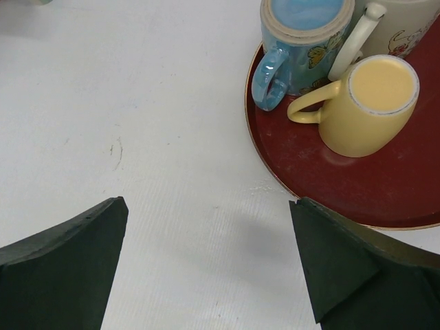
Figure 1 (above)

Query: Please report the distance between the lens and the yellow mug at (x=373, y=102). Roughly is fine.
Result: 0.25 m
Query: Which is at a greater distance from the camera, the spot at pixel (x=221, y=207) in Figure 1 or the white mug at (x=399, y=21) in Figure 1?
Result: The spot at pixel (x=221, y=207) in Figure 1
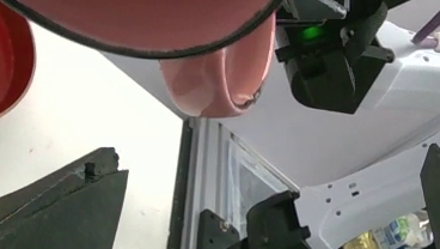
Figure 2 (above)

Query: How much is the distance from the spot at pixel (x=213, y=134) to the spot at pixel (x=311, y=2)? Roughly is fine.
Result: 0.60 m
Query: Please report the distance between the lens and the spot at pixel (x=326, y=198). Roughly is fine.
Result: 0.56 m
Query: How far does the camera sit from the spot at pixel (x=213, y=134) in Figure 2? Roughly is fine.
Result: 0.82 m
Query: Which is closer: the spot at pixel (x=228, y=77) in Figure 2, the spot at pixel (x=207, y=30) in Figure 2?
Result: The spot at pixel (x=207, y=30) in Figure 2
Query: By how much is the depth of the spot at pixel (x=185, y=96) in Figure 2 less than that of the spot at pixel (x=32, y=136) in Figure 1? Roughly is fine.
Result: 0.29 m
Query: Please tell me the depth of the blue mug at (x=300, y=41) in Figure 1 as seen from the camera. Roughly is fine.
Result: 0.27 m
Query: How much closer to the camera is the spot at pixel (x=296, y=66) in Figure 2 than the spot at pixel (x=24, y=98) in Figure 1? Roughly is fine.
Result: 0.10 m
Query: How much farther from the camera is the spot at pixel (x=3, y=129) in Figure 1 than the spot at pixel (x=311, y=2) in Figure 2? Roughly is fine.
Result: 0.23 m
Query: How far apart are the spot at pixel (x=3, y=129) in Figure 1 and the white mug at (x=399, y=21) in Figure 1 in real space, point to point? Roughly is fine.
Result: 0.56 m
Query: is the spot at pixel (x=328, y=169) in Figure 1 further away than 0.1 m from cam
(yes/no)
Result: Yes
